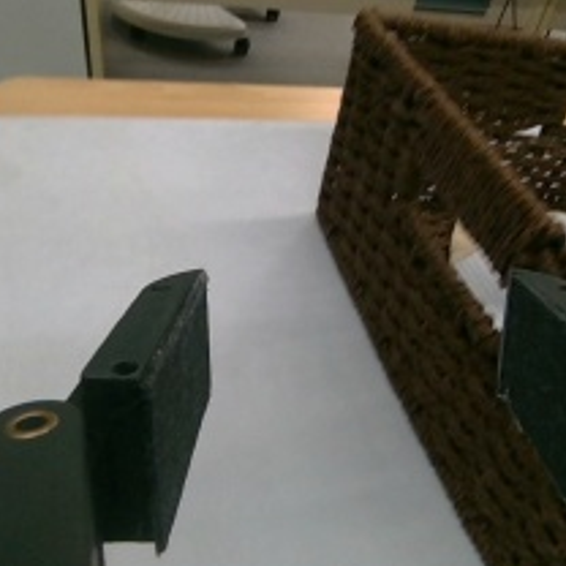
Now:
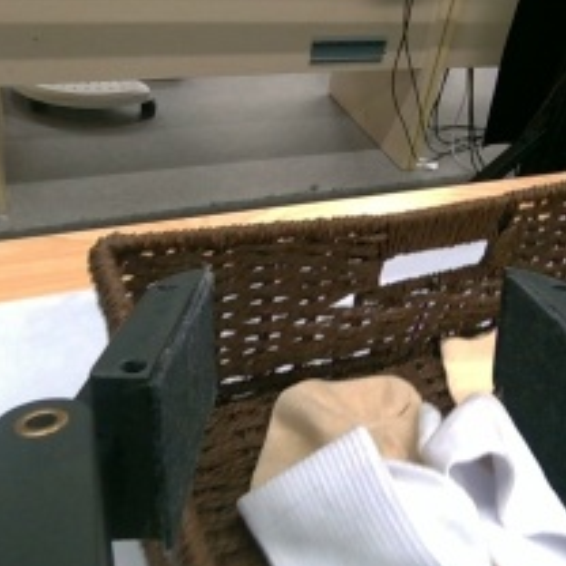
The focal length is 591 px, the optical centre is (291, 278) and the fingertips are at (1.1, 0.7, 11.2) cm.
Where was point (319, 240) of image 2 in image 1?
[532, 57]
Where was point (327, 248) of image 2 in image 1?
[535, 68]
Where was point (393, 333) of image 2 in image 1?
out of view
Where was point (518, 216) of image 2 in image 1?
out of view
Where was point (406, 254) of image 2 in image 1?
out of view
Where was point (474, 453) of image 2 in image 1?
out of view
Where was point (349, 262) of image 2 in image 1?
[548, 88]
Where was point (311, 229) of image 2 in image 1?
[529, 43]
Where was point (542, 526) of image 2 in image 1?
out of view
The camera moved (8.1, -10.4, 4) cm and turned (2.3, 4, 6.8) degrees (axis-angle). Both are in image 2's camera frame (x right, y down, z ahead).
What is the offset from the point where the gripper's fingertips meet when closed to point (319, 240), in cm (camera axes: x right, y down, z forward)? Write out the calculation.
Same point in image 1: (532, 57)
Lens distortion: small
With the camera's turn undone = (532, 57) rotated by (-2.3, -4, -6.8) degrees = (457, 65)
Shift in y = 65 - 240 = -175 px
Pixels from centre = 65 - 278 = -213 px
Depth = (focal length * move down - pixels from centre * move ahead) / shift = (591 * (-10.4) - (-213) * 4) / (-175) = (-6146.4 - (-852)) / (-175) = -5294.4 / (-175) = 30.3 cm
Right of the camera = (x - centre x) * depth / focal length = (319 - 291) * 30.3 / 591 = 1.4 cm
Down from the camera = (y - centre y) * depth / focal length = (240 - 278) * 30.3 / 591 = -1.9 cm
Offset = (right, down, depth) - fingertips = (1.4, -1.9, 30.3) - (1.1, 0.7, 11.2) = (0.3, -2.6, 19.1) cm
Between the fingers? no
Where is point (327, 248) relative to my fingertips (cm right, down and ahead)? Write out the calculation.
Same point in image 1: (535, 68)
Lens distortion: small
With the camera's turn undone = (535, 68) rotated by (-2.3, -4, -6.8) degrees = (461, 75)
Shift in y = 75 - 248 = -173 px
Pixels from centre = 75 - 278 = -203 px
Depth = (focal length * move down - pixels from centre * move ahead) / shift = (591 * (-10.4) - (-203) * 4) / (-173) = (-6146.4 - (-812)) / (-173) = -5334.4 / (-173) = 30.8 cm
Right of the camera = (x - centre x) * depth / focal length = (327 - 291) * 30.8 / 591 = 1.9 cm
Down from the camera = (y - centre y) * depth / focal length = (248 - 278) * 30.8 / 591 = -1.6 cm
Offset = (right, down, depth) - fingertips = (1.9, -1.6, 30.8) - (1.1, 0.7, 11.2) = (0.8, -2.3, 19.6) cm
Between the fingers? no
